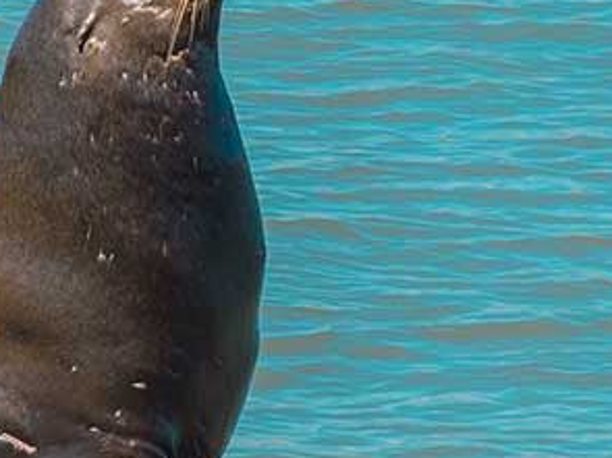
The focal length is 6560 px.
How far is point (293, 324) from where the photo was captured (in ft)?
68.4

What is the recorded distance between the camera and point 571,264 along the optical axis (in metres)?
22.3

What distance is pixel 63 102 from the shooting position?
35.7 feet

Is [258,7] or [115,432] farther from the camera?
[258,7]

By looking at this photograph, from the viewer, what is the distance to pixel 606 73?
27.7 meters

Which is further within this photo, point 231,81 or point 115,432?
point 231,81

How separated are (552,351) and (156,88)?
32.1ft

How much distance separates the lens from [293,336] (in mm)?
20593

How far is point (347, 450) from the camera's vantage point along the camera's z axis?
18360mm

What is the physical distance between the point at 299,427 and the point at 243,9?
1084cm

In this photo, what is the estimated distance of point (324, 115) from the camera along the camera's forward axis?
2641 centimetres

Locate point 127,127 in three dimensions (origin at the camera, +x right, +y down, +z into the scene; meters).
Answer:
(-0.29, -0.17, 10.80)

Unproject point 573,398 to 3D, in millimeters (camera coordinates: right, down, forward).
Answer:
(796, 506, 19579)

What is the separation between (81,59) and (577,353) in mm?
9732

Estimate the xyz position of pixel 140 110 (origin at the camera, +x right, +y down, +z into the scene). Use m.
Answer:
(-0.27, -0.19, 10.79)

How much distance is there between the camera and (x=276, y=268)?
22266 mm

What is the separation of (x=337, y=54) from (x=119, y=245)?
17412 mm

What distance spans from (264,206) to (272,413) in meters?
4.54

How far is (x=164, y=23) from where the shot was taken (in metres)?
10.8

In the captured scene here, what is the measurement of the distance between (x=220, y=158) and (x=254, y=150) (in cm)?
1430
